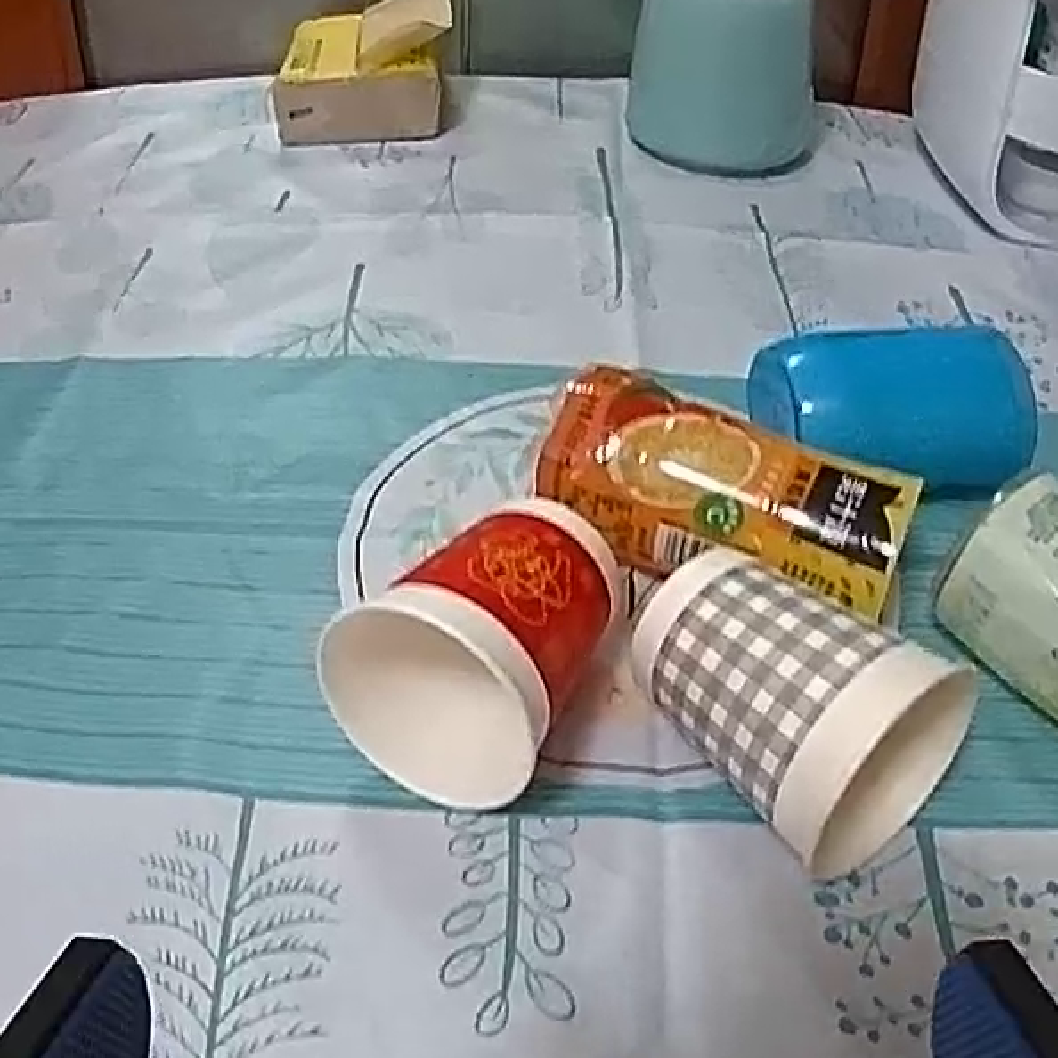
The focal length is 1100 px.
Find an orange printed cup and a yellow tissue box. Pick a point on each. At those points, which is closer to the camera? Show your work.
Orange printed cup: at (449, 670), depth ≈ 30.3 cm
Yellow tissue box: at (360, 75), depth ≈ 58.5 cm
Compare the depths: 30.3 < 58.5
Closer: orange printed cup
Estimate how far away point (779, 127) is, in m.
0.582
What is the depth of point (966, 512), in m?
0.408
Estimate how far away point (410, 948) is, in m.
0.294
